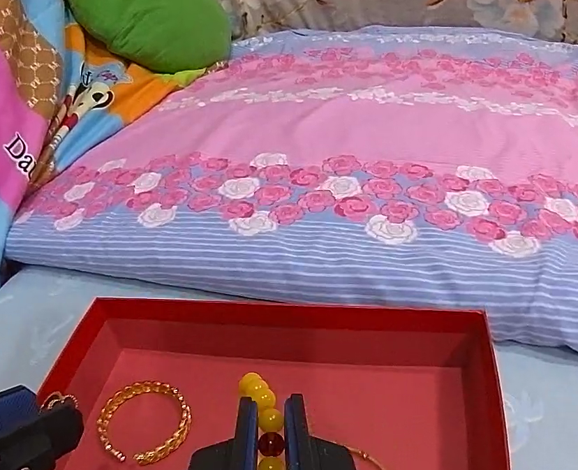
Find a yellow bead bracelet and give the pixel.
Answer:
[269,457]

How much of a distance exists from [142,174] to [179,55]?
1.291 feet

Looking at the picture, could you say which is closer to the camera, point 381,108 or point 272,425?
point 272,425

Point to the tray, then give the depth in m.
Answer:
(285, 311), 0.237 m

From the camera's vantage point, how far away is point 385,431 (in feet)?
0.691

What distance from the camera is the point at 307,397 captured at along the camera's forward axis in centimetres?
23.5

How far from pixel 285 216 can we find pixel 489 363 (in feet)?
0.646

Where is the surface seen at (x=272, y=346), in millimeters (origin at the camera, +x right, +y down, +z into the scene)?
(-10, 66, 253)

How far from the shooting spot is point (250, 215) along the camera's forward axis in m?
0.347

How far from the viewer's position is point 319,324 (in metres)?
0.237

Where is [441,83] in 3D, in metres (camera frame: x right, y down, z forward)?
(0.229, -0.236, 0.602)

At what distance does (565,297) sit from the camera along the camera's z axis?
227mm

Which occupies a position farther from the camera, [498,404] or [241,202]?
[241,202]

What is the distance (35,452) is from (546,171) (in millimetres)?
441

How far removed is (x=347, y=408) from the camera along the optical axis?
0.740ft

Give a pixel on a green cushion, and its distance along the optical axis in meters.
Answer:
(145, 10), 0.673 meters

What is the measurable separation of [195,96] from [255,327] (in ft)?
1.673

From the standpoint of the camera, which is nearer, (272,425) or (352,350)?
(272,425)

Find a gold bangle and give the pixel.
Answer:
(149,422)

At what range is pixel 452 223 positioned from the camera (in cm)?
30.8

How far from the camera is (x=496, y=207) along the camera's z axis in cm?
32.1
